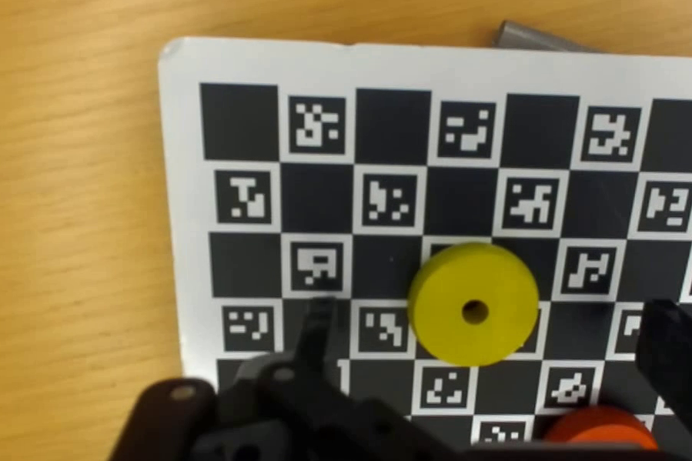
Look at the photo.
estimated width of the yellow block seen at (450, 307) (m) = 0.037
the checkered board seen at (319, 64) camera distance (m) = 0.145
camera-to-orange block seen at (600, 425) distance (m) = 0.172
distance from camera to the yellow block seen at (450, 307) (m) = 0.157
